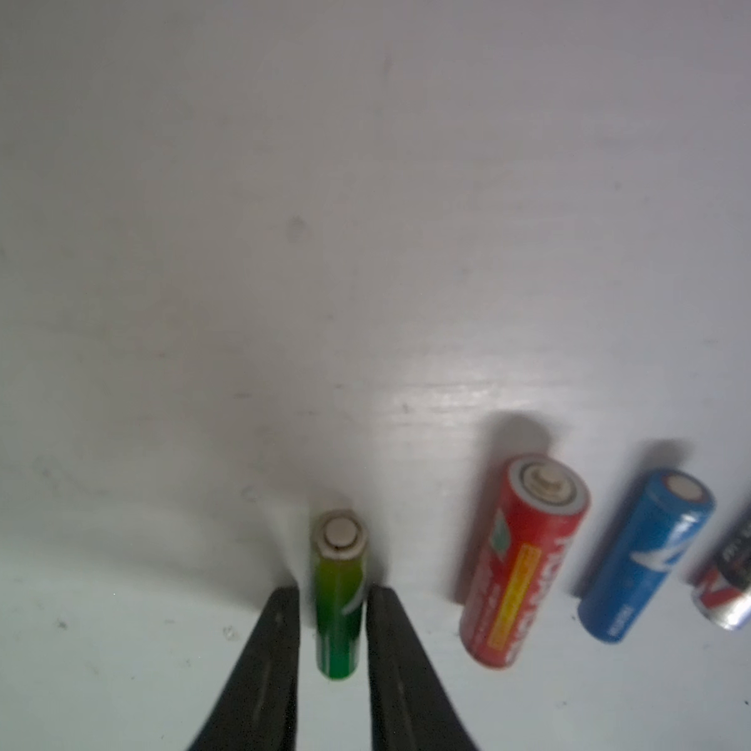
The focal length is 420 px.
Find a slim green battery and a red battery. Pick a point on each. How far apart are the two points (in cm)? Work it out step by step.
Slim green battery: at (338, 611), depth ≈ 8.5 cm
Red battery: at (522, 558), depth ≈ 7.4 cm
Offset across the image ≈ 3.6 cm
Depth offset = 8.5 - 7.4 = 1.1 cm
Distance = √(offset across the image² + depth offset²) = √(3.6² + 1.1²) = 3.8 cm
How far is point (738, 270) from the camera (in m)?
0.061
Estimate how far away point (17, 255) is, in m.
0.053
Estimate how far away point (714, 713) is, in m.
0.151
